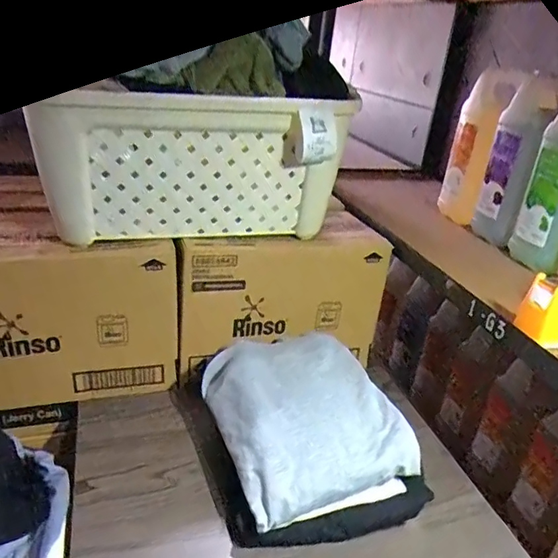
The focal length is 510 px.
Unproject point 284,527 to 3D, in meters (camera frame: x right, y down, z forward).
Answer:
(0.007, 0.330, 0.670)

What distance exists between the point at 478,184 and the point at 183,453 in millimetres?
782

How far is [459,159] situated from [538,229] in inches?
11.09

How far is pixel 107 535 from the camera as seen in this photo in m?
0.666

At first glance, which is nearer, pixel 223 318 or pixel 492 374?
pixel 223 318

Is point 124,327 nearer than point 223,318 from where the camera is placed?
Yes

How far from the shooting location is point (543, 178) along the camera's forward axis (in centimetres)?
89.7

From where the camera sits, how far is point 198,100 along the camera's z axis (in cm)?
67.2

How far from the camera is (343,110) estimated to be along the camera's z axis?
0.781 metres

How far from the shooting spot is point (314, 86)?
904mm

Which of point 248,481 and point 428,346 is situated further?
point 428,346

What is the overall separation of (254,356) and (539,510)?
623 millimetres

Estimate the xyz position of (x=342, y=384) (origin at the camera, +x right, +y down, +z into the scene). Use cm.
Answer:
(10.1, 16.7, 80.1)

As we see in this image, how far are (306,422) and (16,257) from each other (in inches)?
19.76

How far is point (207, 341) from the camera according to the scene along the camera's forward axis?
0.930 meters

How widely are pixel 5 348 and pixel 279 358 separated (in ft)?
1.435

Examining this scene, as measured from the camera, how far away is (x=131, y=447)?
2.644 ft

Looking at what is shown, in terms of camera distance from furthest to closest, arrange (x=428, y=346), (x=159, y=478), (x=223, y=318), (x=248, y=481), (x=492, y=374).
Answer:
1. (x=428, y=346)
2. (x=492, y=374)
3. (x=223, y=318)
4. (x=159, y=478)
5. (x=248, y=481)

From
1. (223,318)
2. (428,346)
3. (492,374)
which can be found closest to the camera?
(223,318)

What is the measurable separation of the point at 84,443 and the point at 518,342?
79.3 cm

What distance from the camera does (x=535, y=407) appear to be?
0.959 metres

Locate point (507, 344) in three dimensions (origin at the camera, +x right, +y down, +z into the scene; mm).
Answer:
(447, 129, 990)

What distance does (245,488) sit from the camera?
2.214 ft
